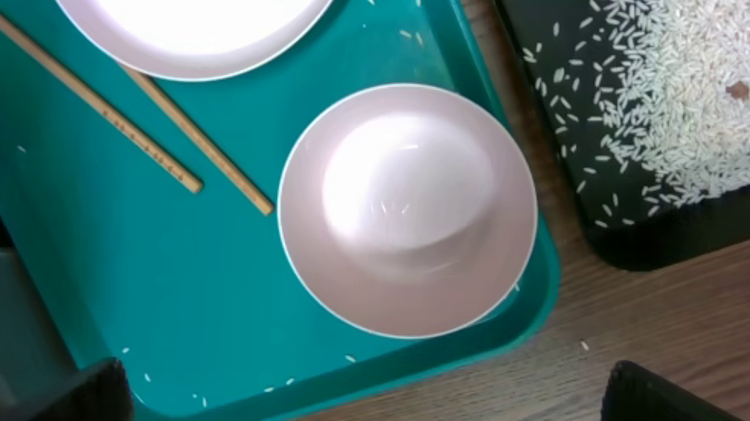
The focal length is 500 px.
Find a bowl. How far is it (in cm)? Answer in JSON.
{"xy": [407, 206], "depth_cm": 27.4}
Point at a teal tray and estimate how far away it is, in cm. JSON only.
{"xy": [174, 293], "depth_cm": 31.5}
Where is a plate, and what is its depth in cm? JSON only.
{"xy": [194, 3], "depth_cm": 27.4}
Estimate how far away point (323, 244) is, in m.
0.265
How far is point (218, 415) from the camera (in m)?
0.323
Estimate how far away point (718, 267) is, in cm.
25.6
